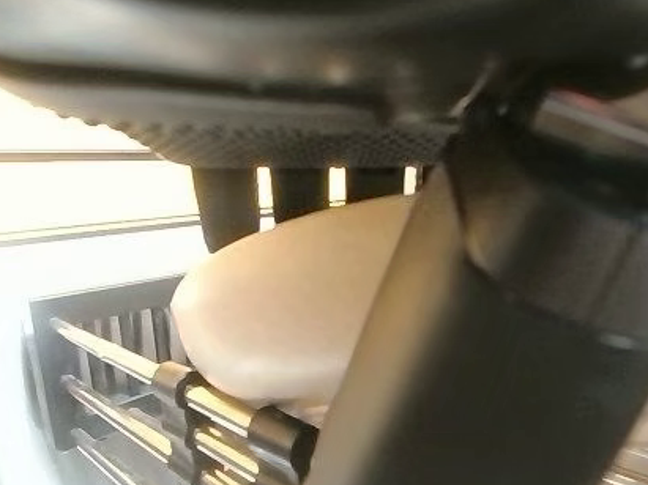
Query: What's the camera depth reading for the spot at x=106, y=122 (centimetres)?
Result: about 6.9 cm
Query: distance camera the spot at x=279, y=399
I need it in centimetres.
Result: about 9.4 cm
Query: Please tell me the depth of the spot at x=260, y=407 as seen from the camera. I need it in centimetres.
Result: about 9.9 cm
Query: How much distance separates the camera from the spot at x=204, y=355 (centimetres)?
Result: about 10.0 cm
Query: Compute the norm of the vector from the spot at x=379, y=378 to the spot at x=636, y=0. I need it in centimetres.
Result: about 4.7 cm
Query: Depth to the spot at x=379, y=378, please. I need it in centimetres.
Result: about 6.1 cm
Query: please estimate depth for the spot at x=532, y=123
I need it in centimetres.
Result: about 5.3 cm
